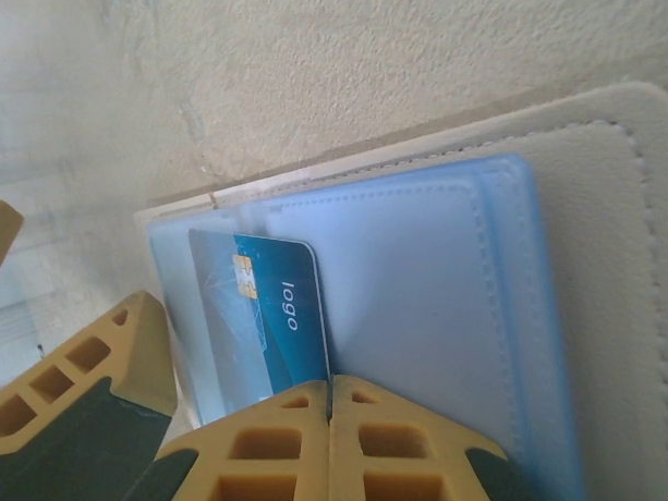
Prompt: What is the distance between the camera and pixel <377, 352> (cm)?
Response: 8.5 centimeters

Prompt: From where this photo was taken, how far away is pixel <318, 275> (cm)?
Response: 9.2 centimeters

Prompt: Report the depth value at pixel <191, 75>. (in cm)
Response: 11.4 centimeters

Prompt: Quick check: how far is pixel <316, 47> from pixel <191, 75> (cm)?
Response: 5.0 centimeters

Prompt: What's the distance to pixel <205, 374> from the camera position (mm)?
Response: 148 millimeters

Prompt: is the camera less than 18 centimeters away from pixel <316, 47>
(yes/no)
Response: yes

